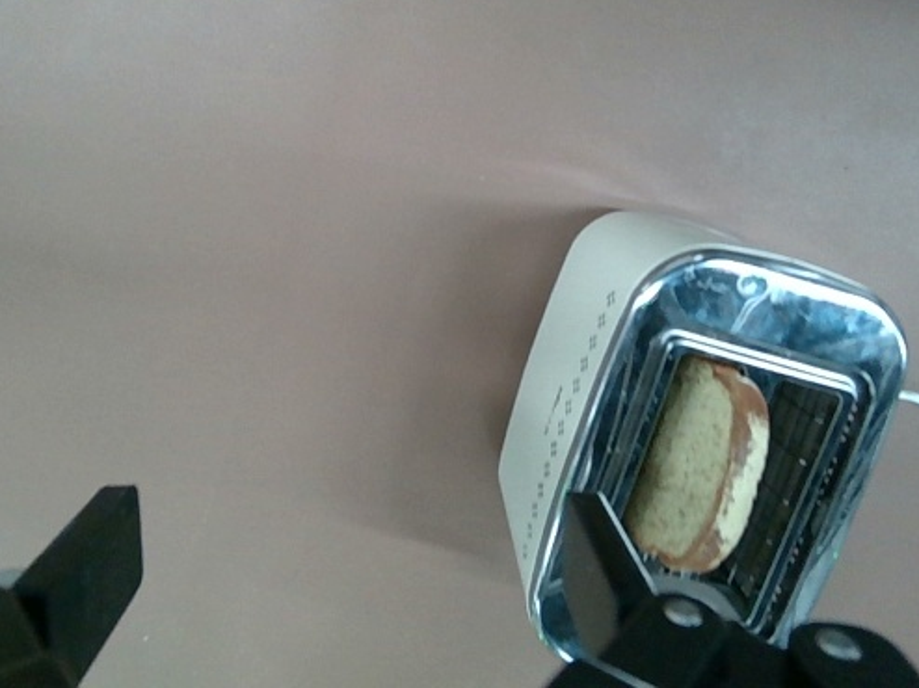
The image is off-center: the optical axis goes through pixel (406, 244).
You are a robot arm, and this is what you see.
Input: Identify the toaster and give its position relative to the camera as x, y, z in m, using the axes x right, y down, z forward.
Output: (0.097, 0.073, 0.402)
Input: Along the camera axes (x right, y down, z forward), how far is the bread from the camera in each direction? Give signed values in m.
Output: (0.144, 0.109, 0.350)
